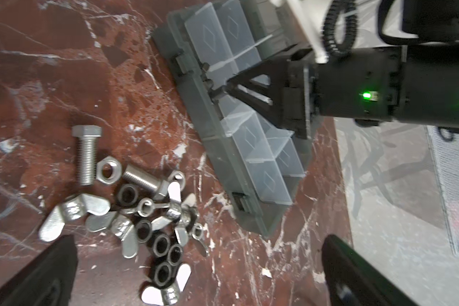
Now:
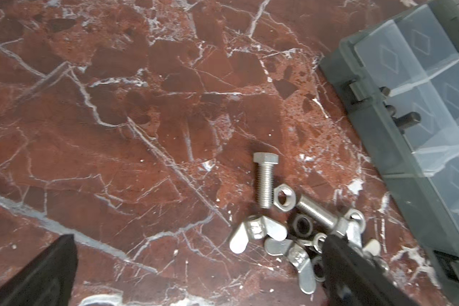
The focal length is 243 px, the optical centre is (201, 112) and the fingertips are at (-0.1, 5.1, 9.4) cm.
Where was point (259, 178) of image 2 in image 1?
[80, 154]
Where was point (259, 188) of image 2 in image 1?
[79, 165]
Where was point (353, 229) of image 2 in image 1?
[174, 188]
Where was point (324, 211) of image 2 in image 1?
[150, 177]
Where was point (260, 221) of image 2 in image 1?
[79, 200]
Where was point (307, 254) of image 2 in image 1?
[131, 221]
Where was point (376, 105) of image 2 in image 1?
[195, 78]
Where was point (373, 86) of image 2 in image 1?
[194, 60]
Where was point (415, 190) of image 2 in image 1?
[221, 148]
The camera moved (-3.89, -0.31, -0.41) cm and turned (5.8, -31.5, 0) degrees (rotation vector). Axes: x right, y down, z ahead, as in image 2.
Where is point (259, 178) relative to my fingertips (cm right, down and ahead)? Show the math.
In image 1: (80, 154)
Lens distortion: small
Corrected for the turn = (80, 154) rotated by (-5.8, 31.5, 0) degrees = (222, 175)
Parallax in x = 222 - 259 = -37 px
Pixels from centre = 222 - 201 = 21 px
Depth = (focal length * move right - pixels from centre * move ahead) / parallax = (243 * (-3.89) - 21 * (-0.41)) / (-37) = (-945.27 - (-8.61)) / (-37) = -936.66 / (-37) = 25.3 cm
Right of the camera ~ 6.0 cm
Down from the camera ~ 6.4 cm
Offset = (right, down, depth) - fingertips = (6.0, 6.4, 25.3) - (-0.1, 5.1, 9.4) = (6.1, 1.3, 15.9) cm
Between the fingers? no
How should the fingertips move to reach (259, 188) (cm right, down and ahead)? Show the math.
In image 1: (79, 165)
Lens distortion: small
Corrected for the turn = (79, 165) rotated by (-5.8, 31.5, 0) degrees = (221, 185)
Parallax in x = 221 - 259 = -38 px
Pixels from centre = 221 - 201 = 20 px
Depth = (focal length * move right - pixels from centre * move ahead) / parallax = (243 * (-3.89) - 20 * (-0.41)) / (-38) = (-945.27 - (-8.2)) / (-38) = -937.07 / (-38) = 24.7 cm
Right of the camera ~ 5.8 cm
Down from the camera ~ 7.2 cm
Offset = (right, down, depth) - fingertips = (5.8, 7.2, 24.7) - (-0.1, 5.1, 9.4) = (5.9, 2.1, 15.3) cm
Between the fingers? no
